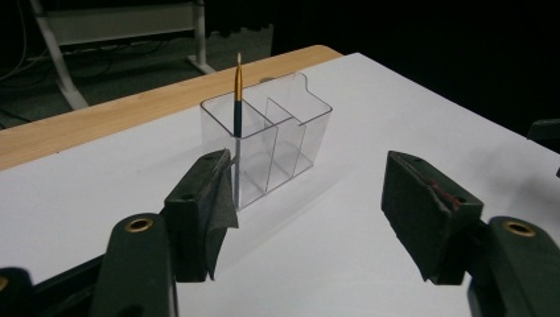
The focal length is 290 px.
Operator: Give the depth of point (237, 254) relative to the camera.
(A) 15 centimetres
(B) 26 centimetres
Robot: (B) 26 centimetres
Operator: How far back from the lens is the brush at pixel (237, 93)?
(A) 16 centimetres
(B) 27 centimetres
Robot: (B) 27 centimetres
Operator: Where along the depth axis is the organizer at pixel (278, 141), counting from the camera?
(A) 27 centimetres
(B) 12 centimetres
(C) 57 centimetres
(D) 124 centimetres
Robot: (A) 27 centimetres
